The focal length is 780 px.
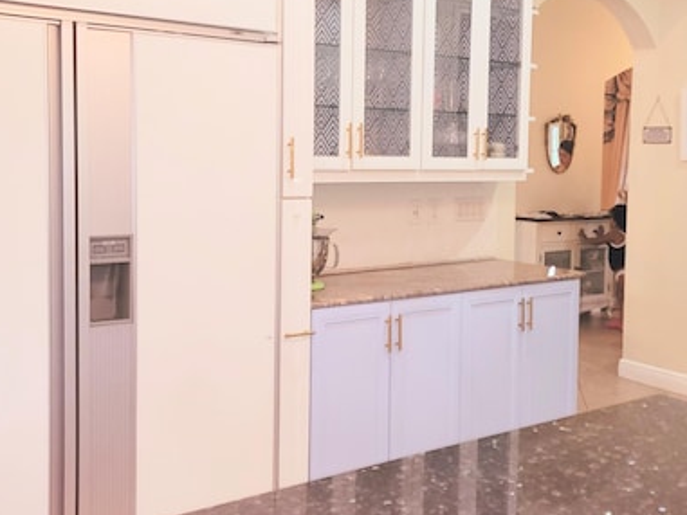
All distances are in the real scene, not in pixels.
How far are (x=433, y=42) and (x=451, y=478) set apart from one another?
8.09 feet

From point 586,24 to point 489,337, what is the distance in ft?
14.7

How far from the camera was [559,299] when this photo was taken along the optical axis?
369cm

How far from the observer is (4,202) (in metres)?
2.20

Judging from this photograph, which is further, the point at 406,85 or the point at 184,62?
the point at 406,85

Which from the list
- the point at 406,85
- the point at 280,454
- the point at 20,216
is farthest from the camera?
the point at 406,85

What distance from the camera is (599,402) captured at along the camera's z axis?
4587 mm

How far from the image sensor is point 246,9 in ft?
8.29

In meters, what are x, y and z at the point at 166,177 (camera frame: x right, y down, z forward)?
(-0.55, -0.25, 2.44)

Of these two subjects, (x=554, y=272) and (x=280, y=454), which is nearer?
(x=280, y=454)

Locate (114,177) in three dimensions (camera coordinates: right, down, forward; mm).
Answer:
(-686, -242, 2347)

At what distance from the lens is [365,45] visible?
10.6 feet

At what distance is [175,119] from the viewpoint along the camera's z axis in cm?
244

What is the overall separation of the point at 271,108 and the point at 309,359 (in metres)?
0.90

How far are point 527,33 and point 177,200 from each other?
208cm

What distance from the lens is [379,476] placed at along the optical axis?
1.35m

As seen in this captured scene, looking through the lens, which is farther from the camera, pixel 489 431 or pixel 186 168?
pixel 489 431

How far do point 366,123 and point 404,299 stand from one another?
0.77 meters

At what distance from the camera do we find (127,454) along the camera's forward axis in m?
2.48

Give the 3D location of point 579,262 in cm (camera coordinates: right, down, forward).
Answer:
(201, 3, 664)

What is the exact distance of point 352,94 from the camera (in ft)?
10.6

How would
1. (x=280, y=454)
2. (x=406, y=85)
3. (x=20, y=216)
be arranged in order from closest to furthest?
(x=20, y=216), (x=280, y=454), (x=406, y=85)

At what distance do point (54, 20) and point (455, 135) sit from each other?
6.28 ft
